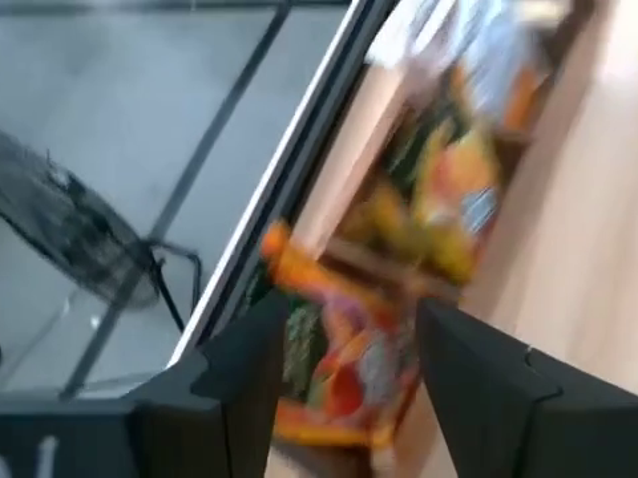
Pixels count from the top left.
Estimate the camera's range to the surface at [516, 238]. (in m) 0.213m
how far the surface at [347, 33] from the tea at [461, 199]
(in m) 0.179m
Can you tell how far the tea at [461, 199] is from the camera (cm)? 17.0cm
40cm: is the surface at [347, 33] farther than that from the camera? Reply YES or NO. NO
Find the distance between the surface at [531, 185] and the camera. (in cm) 20.8cm
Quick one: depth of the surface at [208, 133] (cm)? 160.1cm
